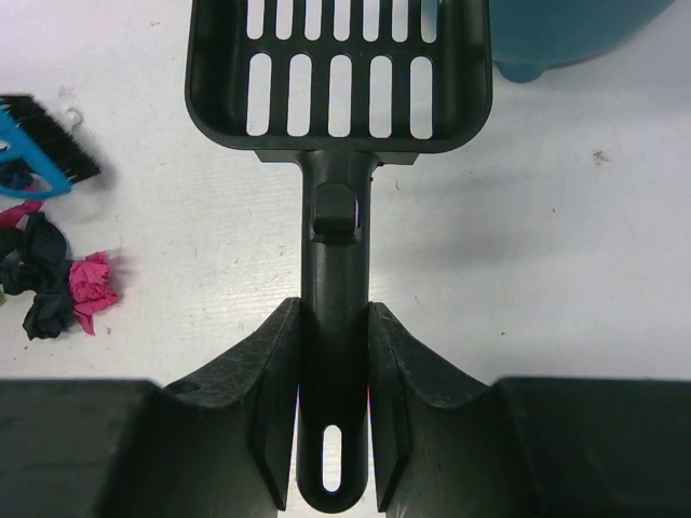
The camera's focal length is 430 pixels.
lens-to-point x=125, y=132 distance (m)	0.365
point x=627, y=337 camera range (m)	0.278
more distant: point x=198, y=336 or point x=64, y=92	point x=64, y=92
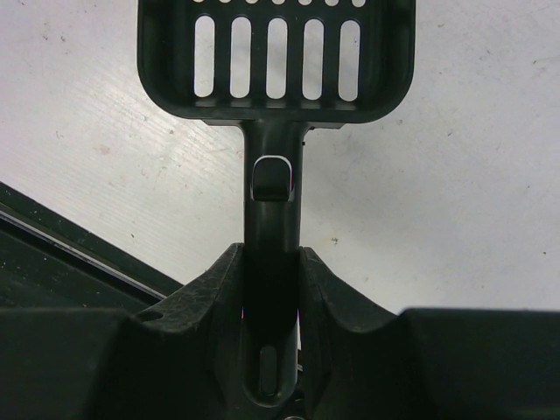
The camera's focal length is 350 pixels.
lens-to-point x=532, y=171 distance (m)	0.256
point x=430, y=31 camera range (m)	0.221
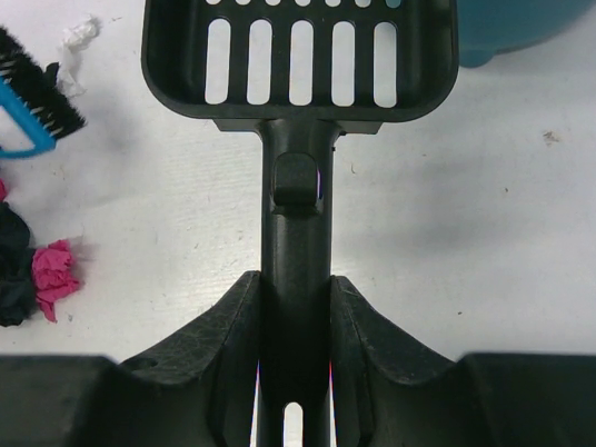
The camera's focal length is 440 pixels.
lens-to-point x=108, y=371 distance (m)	0.038
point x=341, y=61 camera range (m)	0.351
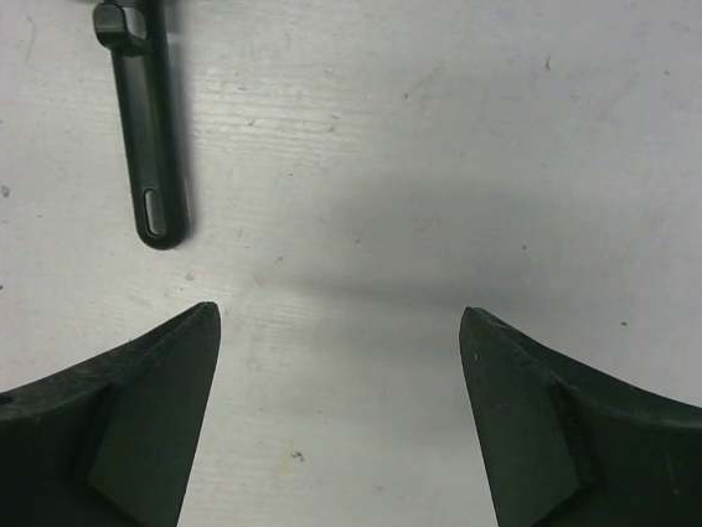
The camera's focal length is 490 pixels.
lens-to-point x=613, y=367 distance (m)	0.241
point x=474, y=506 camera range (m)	0.254
